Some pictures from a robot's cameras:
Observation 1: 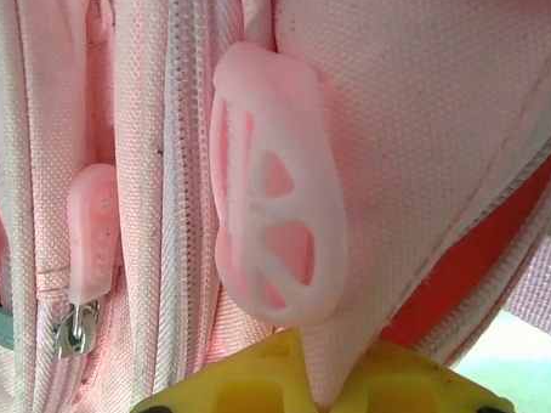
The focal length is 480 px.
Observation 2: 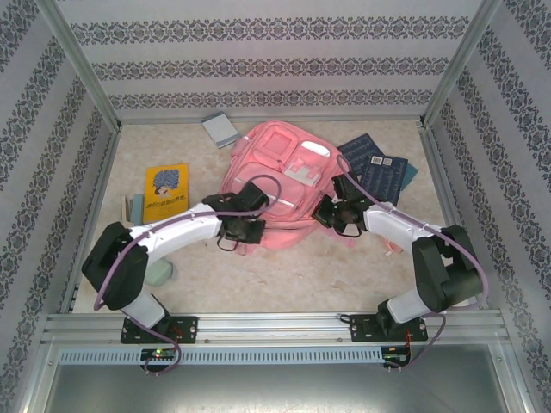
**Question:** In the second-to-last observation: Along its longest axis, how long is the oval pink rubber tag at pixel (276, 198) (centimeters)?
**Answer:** 4.2

